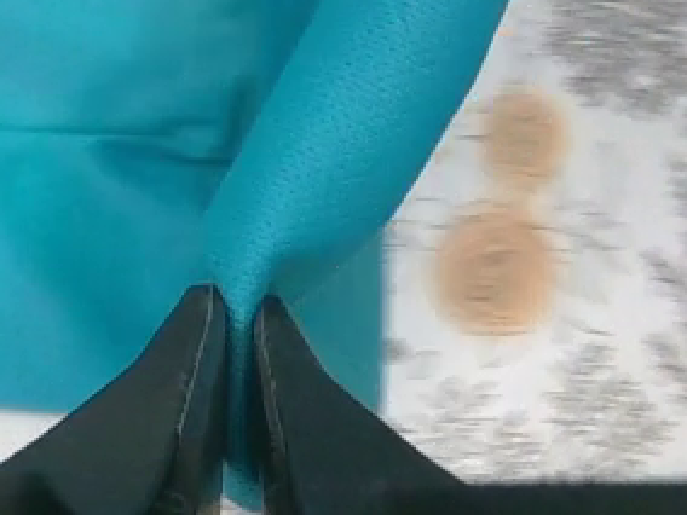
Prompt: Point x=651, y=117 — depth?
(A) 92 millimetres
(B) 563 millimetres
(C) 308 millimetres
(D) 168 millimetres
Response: (C) 308 millimetres

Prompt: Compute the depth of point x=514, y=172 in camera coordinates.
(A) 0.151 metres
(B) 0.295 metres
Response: (B) 0.295 metres

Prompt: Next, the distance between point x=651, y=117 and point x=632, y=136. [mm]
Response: 9 millimetres

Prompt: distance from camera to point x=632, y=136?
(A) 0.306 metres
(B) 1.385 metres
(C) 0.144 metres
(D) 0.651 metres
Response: (A) 0.306 metres

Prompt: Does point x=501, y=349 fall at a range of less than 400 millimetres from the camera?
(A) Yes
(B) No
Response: (A) Yes

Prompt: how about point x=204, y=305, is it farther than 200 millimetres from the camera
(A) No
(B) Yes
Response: (A) No

